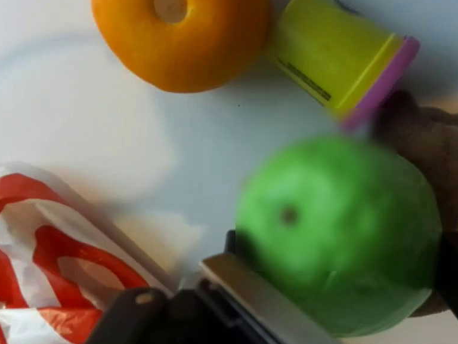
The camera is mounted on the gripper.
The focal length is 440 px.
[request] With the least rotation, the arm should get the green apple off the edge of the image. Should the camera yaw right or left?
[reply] left
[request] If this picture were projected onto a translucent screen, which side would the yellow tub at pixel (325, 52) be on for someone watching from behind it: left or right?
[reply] left
